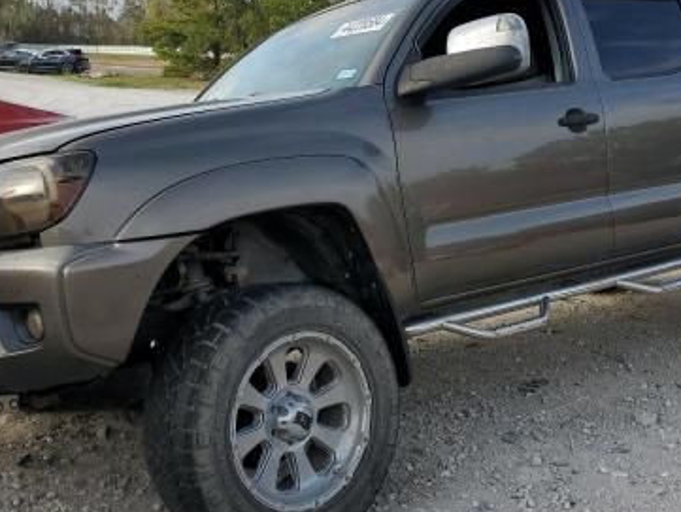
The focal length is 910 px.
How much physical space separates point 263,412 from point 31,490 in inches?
40.7

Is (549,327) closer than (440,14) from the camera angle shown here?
No

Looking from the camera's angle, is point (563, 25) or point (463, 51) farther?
point (563, 25)

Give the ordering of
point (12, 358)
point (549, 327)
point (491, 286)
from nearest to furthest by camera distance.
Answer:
point (12, 358)
point (491, 286)
point (549, 327)

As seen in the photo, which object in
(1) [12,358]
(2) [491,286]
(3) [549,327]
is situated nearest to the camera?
(1) [12,358]

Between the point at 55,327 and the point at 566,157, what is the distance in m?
1.97

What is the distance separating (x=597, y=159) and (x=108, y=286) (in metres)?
2.00

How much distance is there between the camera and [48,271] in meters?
2.50

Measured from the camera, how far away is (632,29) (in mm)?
3955

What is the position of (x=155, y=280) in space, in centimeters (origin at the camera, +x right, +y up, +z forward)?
(-52, -7, 262)

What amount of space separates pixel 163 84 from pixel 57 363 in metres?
32.3

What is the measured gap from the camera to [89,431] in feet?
12.4

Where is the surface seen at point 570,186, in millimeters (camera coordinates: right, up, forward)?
(897, 272, 3482)

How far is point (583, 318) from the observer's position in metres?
5.45

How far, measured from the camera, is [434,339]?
5.08 m

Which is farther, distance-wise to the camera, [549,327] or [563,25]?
[549,327]

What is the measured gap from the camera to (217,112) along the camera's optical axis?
284cm

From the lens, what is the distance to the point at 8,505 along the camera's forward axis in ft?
10.5

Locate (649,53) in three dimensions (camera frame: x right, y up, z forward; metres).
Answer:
(1.38, 0.90, 3.96)

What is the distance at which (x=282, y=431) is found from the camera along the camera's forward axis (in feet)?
9.38

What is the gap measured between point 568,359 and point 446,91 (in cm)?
203

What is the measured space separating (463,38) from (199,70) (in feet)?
115

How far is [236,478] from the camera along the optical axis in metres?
2.69
